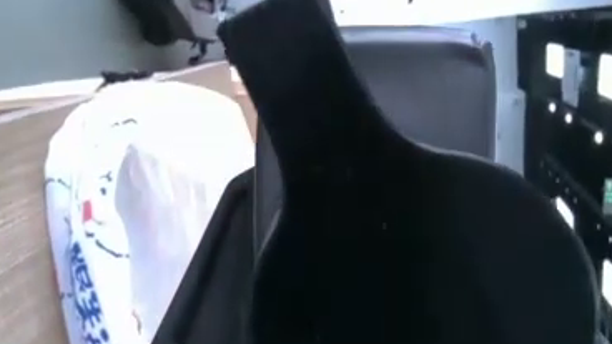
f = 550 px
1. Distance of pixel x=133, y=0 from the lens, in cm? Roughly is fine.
It's roughly 179 centimetres from the lens.
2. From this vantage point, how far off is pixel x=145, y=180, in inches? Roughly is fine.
It's roughly 18 inches from the lens.
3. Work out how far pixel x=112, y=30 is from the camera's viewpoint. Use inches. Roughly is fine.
Estimated at 72 inches.
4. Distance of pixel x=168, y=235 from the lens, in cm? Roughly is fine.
49 centimetres, roughly.
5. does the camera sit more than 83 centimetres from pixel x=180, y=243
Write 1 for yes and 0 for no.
0
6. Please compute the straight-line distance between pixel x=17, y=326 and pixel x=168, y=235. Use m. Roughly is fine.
That's roughly 0.19 metres.
